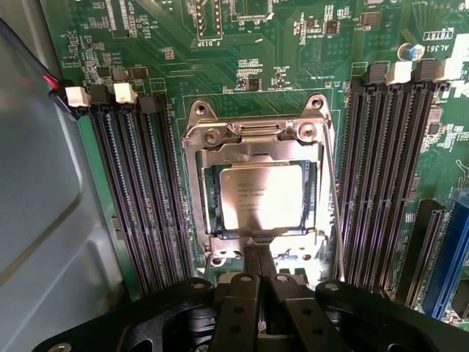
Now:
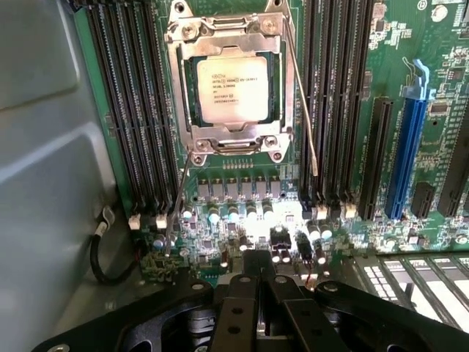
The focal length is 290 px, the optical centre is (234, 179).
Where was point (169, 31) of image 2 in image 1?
[188, 137]
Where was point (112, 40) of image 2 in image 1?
[120, 144]
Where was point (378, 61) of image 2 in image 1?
[428, 163]
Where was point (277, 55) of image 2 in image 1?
[314, 163]
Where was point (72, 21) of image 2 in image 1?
[74, 125]
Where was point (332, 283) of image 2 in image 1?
on the gripper
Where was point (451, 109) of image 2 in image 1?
out of view
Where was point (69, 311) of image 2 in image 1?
out of view
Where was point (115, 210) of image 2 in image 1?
hidden
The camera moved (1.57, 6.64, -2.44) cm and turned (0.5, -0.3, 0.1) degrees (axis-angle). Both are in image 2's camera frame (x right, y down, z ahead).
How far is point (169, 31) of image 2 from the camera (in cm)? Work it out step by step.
Same point in image 1: (188, 137)
Lens distortion: small
Corrected for the turn = (188, 137) rotated by (-0.5, 0.3, -0.1) degrees = (190, 140)
Disparity in y = 140 - 31 = 109 px
Pixels from centre = 140 - 179 = -39 px
Depth = (focal length * move down - pixels from centre * move ahead) / disparity = (290 * 6.64 - (-39) * (-2.44)) / 109 = (1925.6 - 95.16) / 109 = 1830.44 / 109 = 16.8 cm
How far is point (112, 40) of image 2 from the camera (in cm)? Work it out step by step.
Same point in image 1: (120, 144)
Lens distortion: small
Corrected for the turn = (120, 144) rotated by (-0.5, 0.3, -0.1) degrees = (122, 147)
Disparity in y = 147 - 40 = 107 px
Pixels from centre = 147 - 179 = -32 px
Depth = (focal length * move down - pixels from centre * move ahead) / disparity = (290 * 6.64 - (-32) * (-2.44)) / 107 = (1925.6 - 78.08) / 107 = 1847.52 / 107 = 17.3 cm
